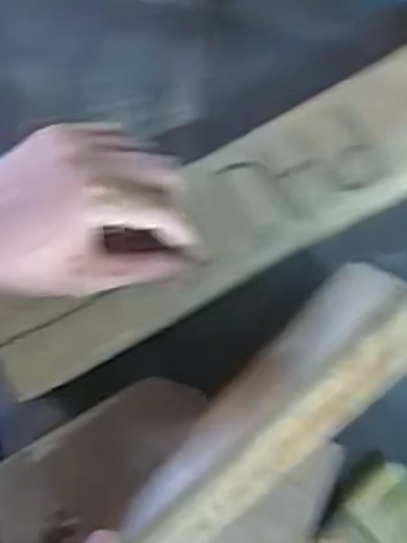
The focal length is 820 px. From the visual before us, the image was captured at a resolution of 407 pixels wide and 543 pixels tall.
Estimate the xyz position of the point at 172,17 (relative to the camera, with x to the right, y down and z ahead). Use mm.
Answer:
(-20, -166, 529)

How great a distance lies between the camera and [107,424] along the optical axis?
1.500 ft

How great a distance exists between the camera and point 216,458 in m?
0.410

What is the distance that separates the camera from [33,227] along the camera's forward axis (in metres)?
0.410

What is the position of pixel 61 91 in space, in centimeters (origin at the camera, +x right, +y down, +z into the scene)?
(-9.1, -11.6, 52.1)

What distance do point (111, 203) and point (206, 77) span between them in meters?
0.153

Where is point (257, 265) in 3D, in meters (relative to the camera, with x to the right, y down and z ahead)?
(0.031, -0.004, 0.474)

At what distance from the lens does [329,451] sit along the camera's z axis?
18.40 inches

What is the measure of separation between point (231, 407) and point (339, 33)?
0.256 m

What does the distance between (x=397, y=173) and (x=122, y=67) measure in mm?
187

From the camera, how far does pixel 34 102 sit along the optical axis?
1.699 ft

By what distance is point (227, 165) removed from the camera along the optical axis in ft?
1.566

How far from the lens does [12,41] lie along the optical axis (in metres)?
0.524

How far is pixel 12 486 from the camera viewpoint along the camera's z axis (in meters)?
0.460

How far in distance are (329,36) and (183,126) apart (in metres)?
0.113

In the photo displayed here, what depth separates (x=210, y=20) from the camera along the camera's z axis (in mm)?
531

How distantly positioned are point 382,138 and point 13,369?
249mm
